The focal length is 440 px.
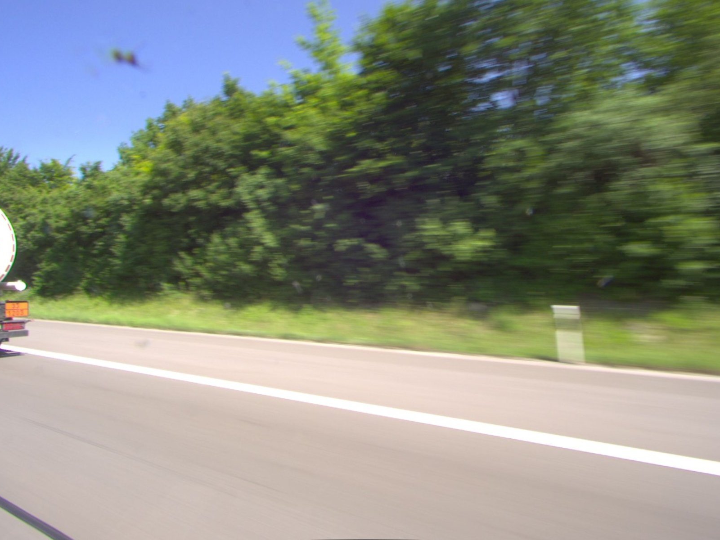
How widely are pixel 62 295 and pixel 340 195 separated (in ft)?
67.2

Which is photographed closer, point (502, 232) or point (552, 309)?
point (552, 309)

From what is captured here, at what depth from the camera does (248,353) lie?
9567 millimetres

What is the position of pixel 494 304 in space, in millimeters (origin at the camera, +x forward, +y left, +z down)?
(13031, -3977, 991)

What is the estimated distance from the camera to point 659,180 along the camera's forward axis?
11471 mm

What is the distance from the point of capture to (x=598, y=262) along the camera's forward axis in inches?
466

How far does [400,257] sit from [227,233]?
8.50 metres

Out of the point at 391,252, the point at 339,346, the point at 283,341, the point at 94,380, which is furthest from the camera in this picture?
the point at 391,252

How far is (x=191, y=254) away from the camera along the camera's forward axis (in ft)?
75.4

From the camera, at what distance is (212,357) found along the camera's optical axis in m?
9.06

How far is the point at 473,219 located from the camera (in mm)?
13501

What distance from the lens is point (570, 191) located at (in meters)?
12.8

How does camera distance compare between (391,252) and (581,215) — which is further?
(391,252)

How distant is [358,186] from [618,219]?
789cm

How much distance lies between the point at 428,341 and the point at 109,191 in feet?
75.2

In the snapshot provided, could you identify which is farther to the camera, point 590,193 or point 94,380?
point 590,193

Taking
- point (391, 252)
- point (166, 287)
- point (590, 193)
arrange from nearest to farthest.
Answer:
1. point (590, 193)
2. point (391, 252)
3. point (166, 287)

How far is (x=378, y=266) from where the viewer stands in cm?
1471

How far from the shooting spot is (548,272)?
42.3ft

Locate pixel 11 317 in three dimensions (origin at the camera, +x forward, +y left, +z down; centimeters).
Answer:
(841, 660, 88)

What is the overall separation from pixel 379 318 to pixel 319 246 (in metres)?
3.49

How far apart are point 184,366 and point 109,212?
2071 centimetres

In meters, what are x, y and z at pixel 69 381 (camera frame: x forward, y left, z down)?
(6.85, 4.51, 1.67)
